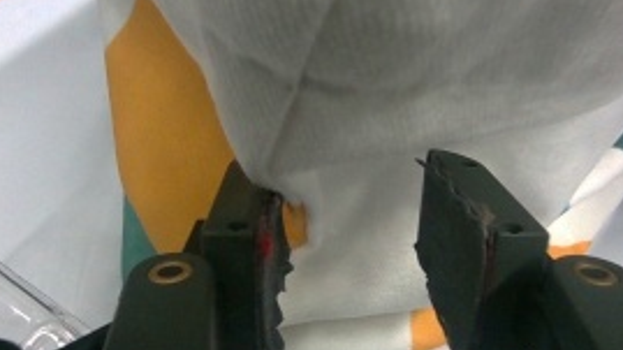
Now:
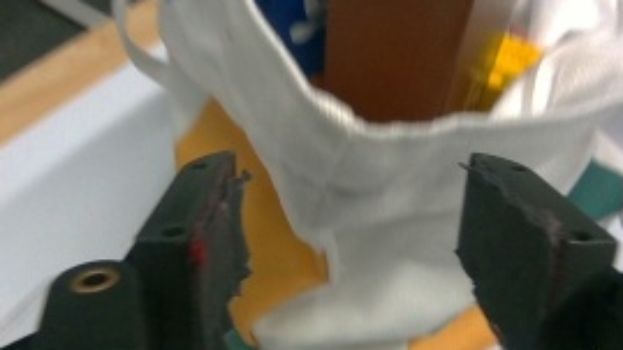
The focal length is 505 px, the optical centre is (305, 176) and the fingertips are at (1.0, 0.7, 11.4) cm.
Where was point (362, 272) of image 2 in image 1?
[355, 228]
